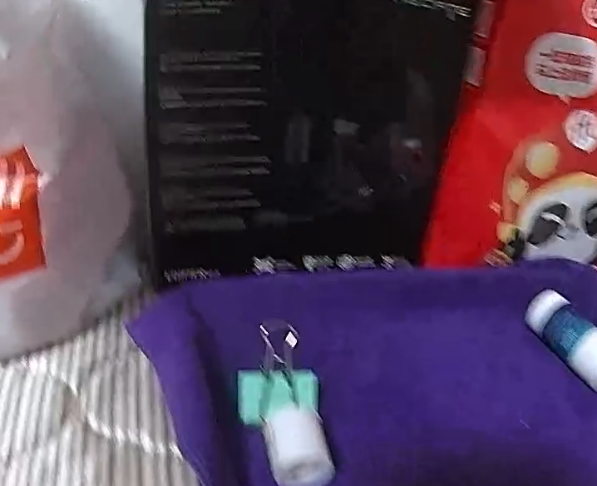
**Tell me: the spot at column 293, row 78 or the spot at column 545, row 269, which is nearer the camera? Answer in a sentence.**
In the depth comparison of the spot at column 293, row 78 and the spot at column 545, row 269, the closer one is the spot at column 293, row 78.

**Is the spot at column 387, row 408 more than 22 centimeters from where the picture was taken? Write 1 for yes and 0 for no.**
1

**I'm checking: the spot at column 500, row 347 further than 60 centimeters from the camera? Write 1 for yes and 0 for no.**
0

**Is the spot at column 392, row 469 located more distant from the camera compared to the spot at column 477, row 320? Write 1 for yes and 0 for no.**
0

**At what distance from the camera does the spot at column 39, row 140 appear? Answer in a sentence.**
The z-distance from the camera to the spot at column 39, row 140 is 22.1 centimeters.

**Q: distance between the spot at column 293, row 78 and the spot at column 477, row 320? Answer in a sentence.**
Going straight from the spot at column 293, row 78 to the spot at column 477, row 320 covers 21.4 centimeters.

